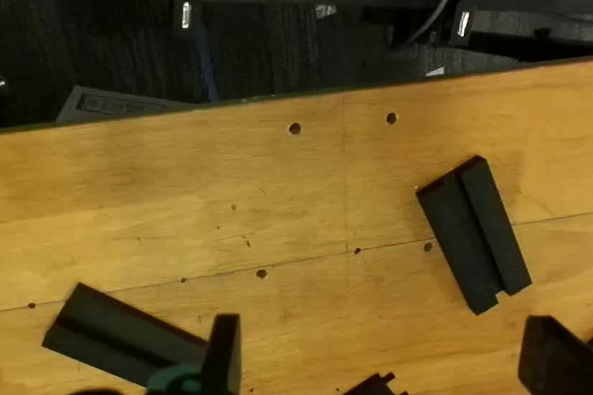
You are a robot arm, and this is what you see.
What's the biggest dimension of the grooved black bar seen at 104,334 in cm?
11
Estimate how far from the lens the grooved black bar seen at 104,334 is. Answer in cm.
47
